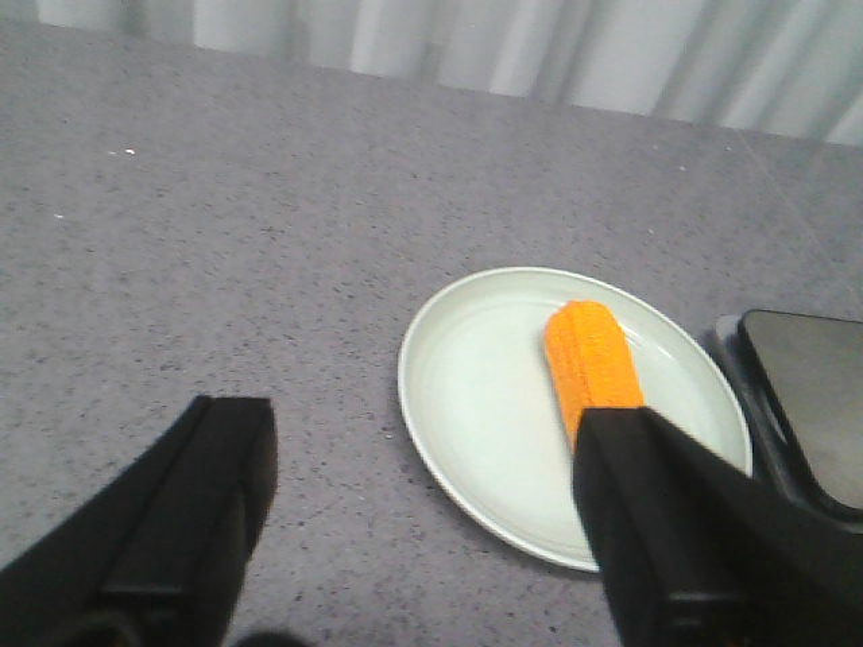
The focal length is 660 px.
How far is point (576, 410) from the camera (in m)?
0.351
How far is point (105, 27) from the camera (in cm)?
62.0
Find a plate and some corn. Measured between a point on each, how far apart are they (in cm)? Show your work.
Plate: pixel (480, 414), depth ≈ 37.0 cm
Corn: pixel (588, 356), depth ≈ 36.2 cm
Difference across the image ≈ 6.7 cm
Depth difference = 37.0 - 36.2 = 0.8 cm
Straight-line distance = sqrt(difference across the image^2 + depth difference^2) = sqrt(6.7^2 + 0.8^2) = 6.7 cm
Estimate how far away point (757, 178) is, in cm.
65.5
